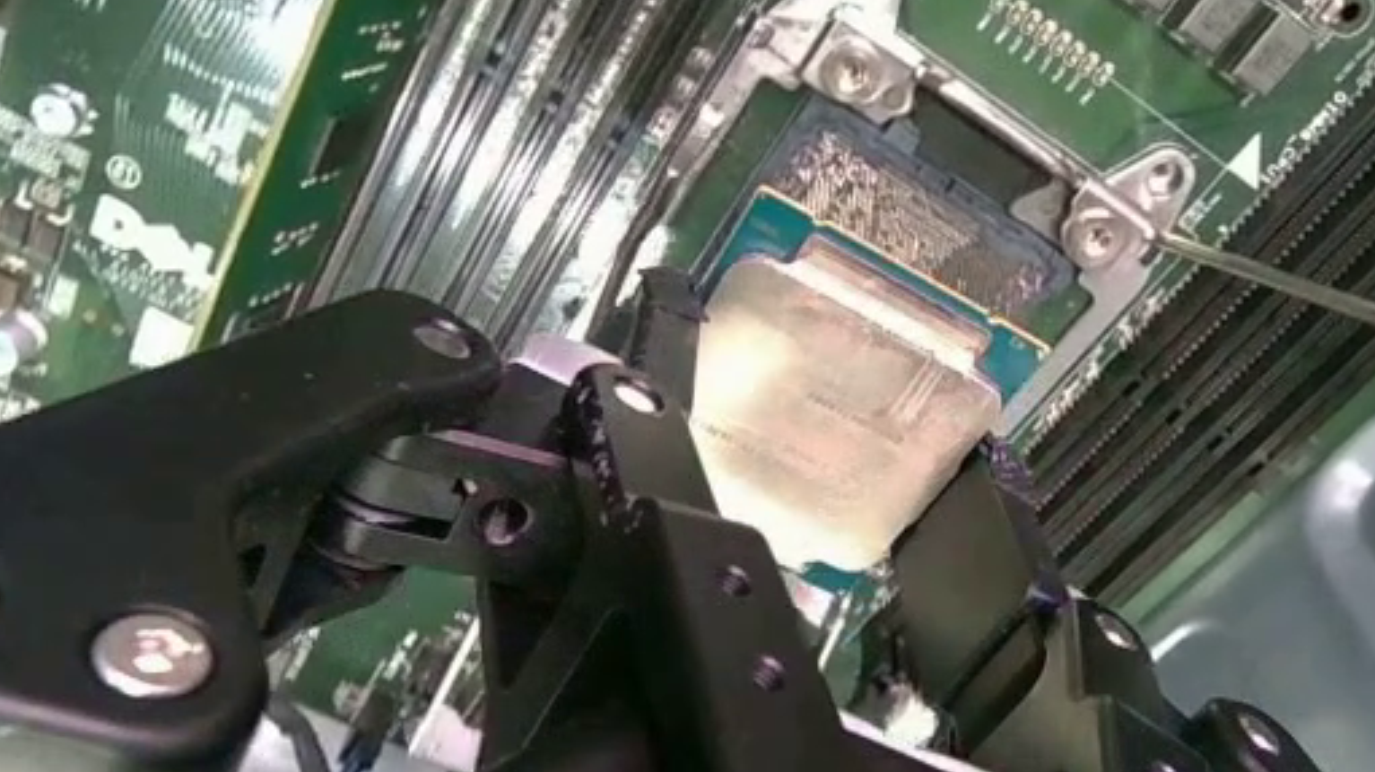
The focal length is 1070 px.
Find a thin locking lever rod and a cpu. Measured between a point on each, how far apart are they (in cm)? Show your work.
Thin locking lever rod: pixel (1370, 316), depth ≈ 12.7 cm
Cpu: pixel (843, 404), depth ≈ 14.4 cm
Offset across the image ≈ 6.3 cm
Depth offset = 14.4 - 12.7 = 1.7 cm
Distance = √(offset across the image² + depth offset²) = √(6.3² + 1.7²) = 6.5 cm
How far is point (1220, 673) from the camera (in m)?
0.196
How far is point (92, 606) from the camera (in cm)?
6.1
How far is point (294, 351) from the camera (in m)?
0.091
